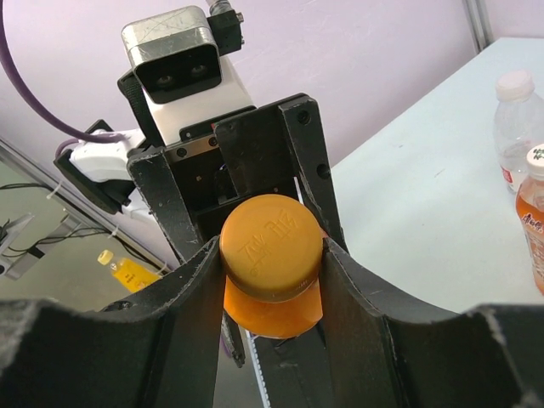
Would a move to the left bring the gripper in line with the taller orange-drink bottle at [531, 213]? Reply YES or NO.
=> NO.
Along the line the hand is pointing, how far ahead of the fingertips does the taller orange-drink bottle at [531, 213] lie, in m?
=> 0.102m.
